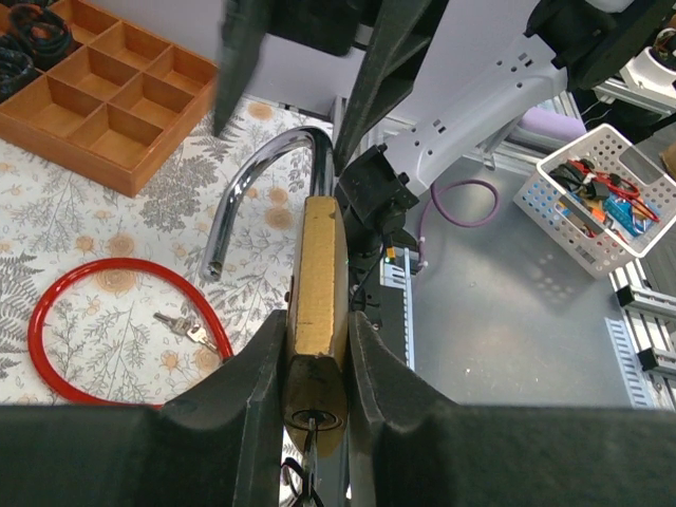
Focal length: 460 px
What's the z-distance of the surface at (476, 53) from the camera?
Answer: about 29.0 inches
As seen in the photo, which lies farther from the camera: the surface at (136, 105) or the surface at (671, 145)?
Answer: the surface at (671, 145)
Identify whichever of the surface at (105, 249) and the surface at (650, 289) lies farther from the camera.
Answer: the surface at (650, 289)
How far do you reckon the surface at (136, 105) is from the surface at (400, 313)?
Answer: about 18.7 inches
